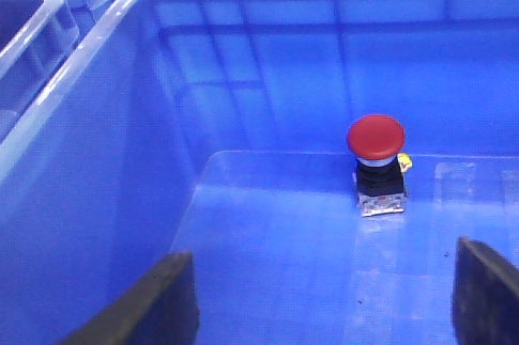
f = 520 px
> Is the box @ x=189, y=129 located on the left relative to the gripper in this image? Write 1 for yes and 0 for no.
1
> How far apart are the fingertips and the red button in cm? Just the number.
22.8
> depth from camera for the box @ x=189, y=129
Report lengths in cm. Just the number.
41.4
